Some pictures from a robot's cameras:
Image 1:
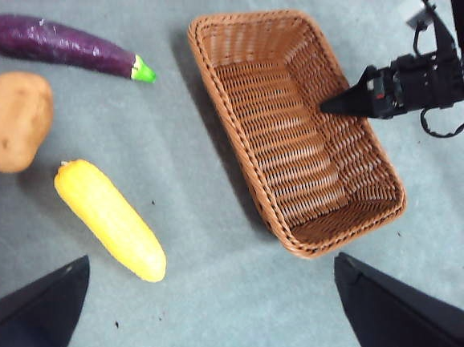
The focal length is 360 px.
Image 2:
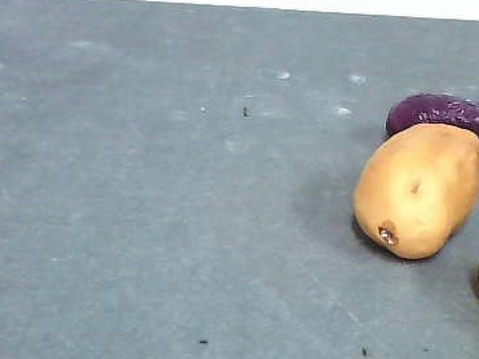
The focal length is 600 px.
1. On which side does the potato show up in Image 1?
left
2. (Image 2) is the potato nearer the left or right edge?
right
